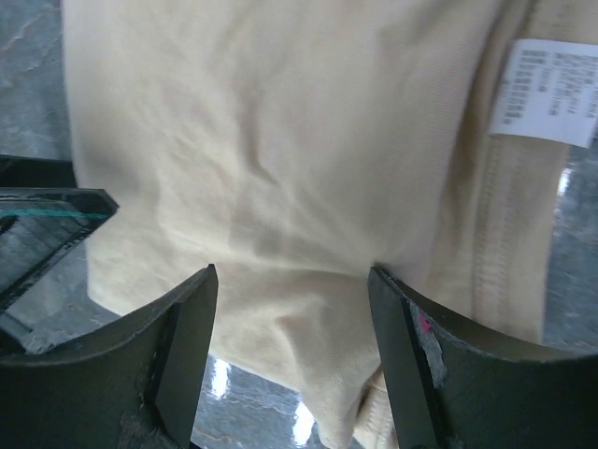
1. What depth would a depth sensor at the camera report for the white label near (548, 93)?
11.4 cm
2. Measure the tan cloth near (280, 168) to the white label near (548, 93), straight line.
9.5 cm
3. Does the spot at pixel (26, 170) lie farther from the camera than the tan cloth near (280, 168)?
yep
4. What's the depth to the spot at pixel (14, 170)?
21.4 cm
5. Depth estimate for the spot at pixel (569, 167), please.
12.6 cm
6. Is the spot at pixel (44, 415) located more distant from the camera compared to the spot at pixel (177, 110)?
nope
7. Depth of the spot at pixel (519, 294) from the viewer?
14.4 cm
